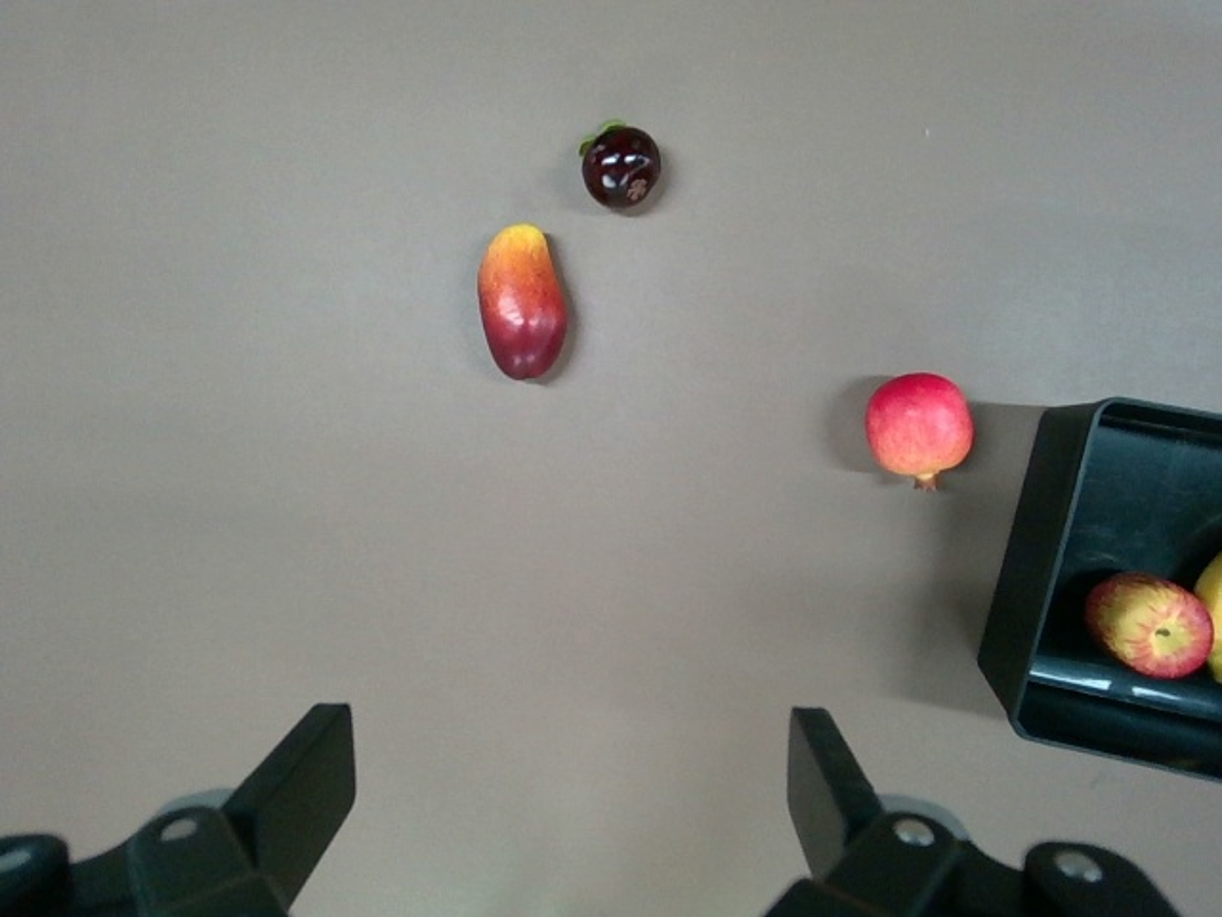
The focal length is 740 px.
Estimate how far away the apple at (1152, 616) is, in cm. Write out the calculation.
True size ≈ 7.0 cm
Edge pixels: (1127, 668), (1170, 581)
Apparent size = √((1170 − 1127)² + (668 − 581)²) = 97 px
Distance = focal length × true size ÷ apparent size = 740 × 7.0 ÷ 97 = 53.4 cm
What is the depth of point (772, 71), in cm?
57.6
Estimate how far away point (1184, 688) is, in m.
0.59
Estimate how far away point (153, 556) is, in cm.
70.3
